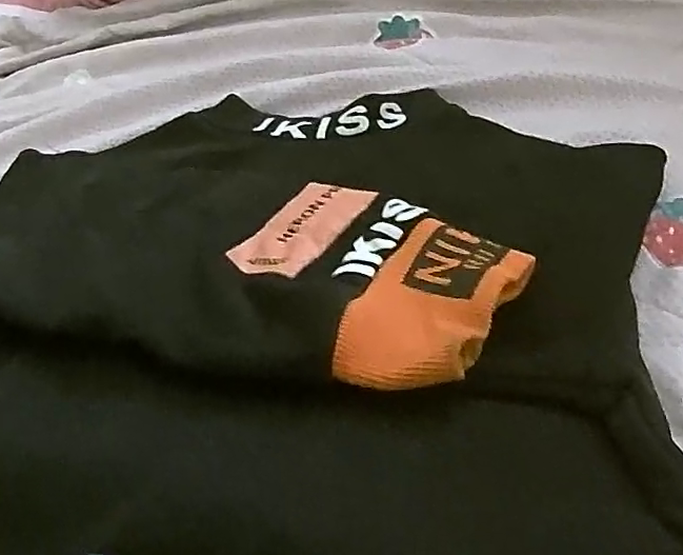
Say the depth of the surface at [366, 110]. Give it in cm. I'd estimate 37.7 cm.
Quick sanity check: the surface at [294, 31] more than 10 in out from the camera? yep
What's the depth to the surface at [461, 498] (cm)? Looks like 17.4 cm.
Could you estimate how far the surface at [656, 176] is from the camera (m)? I'd say 0.292 m.
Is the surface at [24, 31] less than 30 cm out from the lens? nope
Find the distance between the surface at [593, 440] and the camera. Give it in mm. It's 194 mm away.
